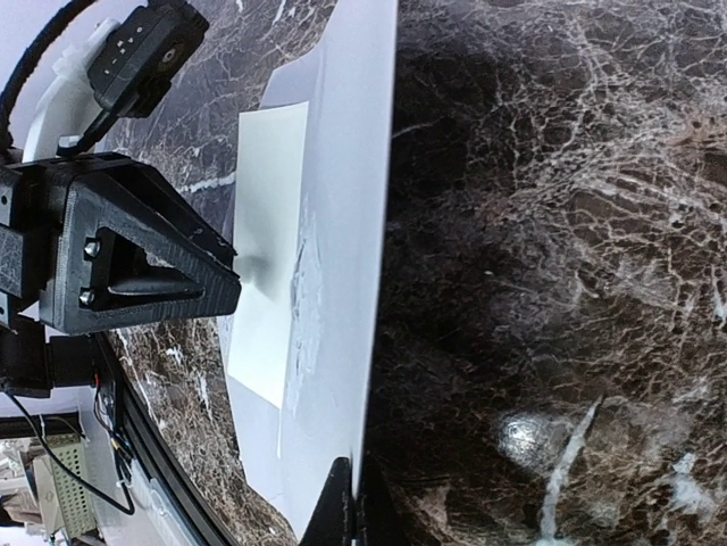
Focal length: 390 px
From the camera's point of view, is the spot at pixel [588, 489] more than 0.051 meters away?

yes

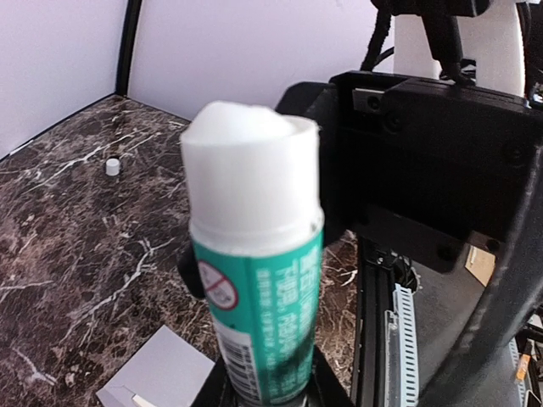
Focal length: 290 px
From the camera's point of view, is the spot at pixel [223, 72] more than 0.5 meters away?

yes

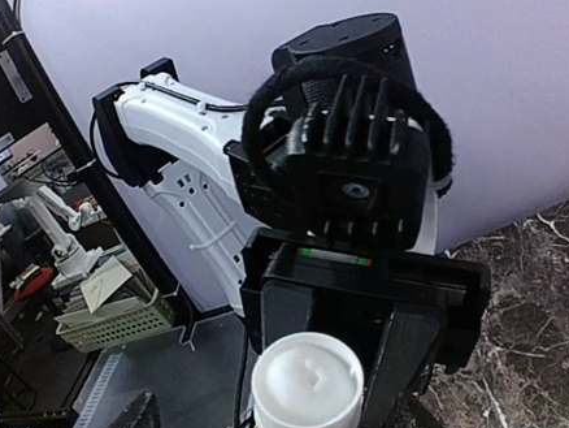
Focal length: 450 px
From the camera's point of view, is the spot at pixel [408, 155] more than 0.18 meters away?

no

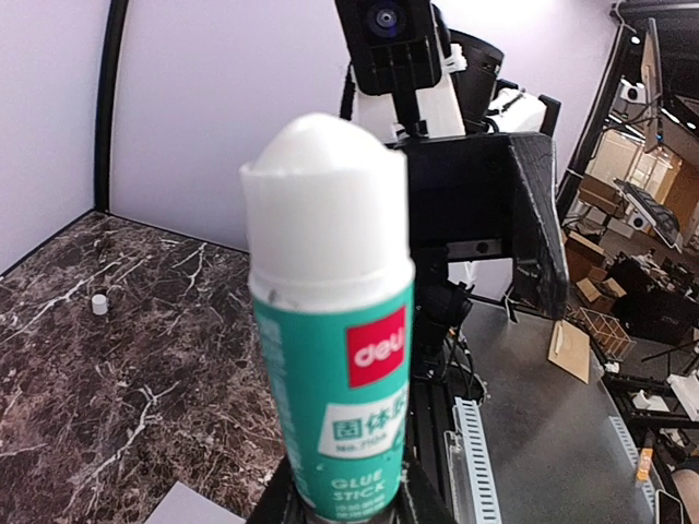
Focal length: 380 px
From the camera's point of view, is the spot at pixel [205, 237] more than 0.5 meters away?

yes

